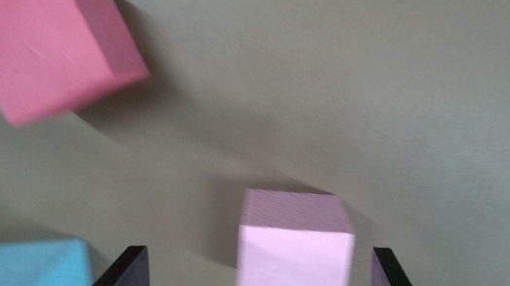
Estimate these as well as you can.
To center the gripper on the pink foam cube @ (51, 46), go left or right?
Left.

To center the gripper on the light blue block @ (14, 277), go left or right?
Left.

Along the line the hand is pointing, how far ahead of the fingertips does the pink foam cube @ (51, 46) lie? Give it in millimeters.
28 millimeters.

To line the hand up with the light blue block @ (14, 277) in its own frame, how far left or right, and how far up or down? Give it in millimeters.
145 millimeters left, then 30 millimeters down.

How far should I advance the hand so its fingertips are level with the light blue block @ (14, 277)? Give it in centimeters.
4.9 centimeters.

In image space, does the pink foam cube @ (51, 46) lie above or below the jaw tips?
Above.

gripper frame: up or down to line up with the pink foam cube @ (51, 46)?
Up.

